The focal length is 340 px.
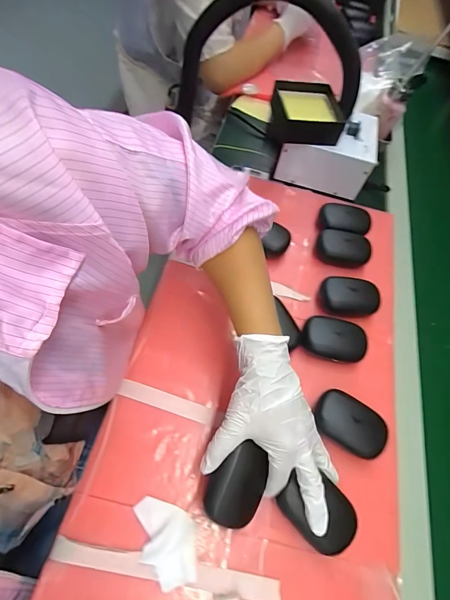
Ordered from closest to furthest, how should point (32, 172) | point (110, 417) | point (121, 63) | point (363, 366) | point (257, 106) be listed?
point (32, 172) < point (110, 417) < point (363, 366) < point (257, 106) < point (121, 63)

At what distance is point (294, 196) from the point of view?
604 millimetres

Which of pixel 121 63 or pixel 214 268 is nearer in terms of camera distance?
pixel 214 268

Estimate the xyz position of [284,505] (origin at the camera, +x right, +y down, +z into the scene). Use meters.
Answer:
(0.061, 0.208, 0.338)

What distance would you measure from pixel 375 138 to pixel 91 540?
772mm

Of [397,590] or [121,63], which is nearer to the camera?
[397,590]

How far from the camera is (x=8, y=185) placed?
0.17m

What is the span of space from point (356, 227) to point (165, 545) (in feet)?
1.65

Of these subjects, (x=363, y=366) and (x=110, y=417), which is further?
(x=363, y=366)

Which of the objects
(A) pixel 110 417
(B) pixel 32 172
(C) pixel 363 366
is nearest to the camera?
(B) pixel 32 172

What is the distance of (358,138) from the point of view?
57.0cm

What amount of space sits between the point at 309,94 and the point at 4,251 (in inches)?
23.03

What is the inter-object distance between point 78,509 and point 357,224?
0.54m

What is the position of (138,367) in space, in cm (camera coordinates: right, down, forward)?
(-10.7, 8.4, 41.8)

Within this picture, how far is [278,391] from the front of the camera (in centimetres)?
31.9

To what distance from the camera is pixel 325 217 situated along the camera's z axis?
56.7 centimetres

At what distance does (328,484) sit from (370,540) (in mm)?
77

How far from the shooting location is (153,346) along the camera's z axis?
1.432 feet

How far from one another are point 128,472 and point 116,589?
97 millimetres

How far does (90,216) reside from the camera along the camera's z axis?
20.2 cm

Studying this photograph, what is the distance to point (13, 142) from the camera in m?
0.16

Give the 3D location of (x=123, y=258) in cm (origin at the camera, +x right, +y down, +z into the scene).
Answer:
(-7.3, -3.0, 24.2)

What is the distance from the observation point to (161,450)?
374mm
